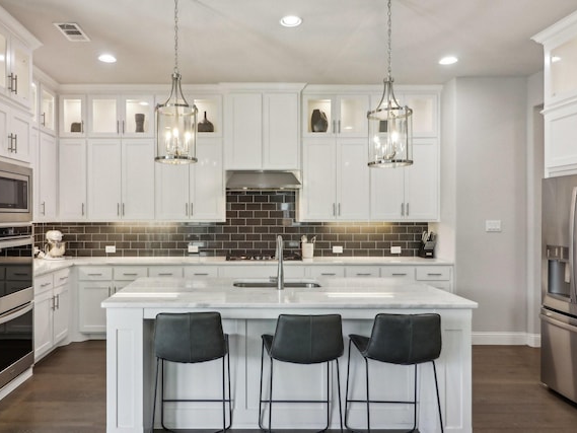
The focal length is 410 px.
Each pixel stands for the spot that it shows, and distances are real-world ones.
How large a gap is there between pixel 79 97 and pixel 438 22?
4048mm

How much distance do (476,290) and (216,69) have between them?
12.4 ft

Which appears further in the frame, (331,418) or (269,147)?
(269,147)

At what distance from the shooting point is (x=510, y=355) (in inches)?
169

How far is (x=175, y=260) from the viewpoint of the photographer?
4.89 m

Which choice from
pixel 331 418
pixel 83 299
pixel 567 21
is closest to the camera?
pixel 331 418

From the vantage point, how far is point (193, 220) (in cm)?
492

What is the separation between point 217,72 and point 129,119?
1335mm

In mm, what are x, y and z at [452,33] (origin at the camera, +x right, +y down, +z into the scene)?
(1416, -1575, 3558)

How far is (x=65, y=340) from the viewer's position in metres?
4.46

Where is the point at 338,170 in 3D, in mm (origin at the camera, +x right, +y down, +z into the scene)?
(602, -555, 4981)

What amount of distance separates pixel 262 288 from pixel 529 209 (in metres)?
3.37

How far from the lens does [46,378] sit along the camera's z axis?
11.7 feet

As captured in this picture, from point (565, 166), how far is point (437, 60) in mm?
1610

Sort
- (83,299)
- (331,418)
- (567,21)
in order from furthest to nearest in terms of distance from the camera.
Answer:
(83,299), (567,21), (331,418)

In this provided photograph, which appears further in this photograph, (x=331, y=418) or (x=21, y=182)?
(x=21, y=182)

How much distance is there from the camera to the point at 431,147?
16.5 ft

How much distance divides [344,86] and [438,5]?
1929 mm

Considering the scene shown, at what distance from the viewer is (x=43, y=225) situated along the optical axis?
5022 millimetres

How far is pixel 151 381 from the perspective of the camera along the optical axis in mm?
2682

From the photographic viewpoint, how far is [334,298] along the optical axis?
260cm

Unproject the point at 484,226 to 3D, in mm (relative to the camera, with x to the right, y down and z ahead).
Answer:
(2198, 114, 4644)

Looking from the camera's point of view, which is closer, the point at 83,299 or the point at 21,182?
the point at 21,182
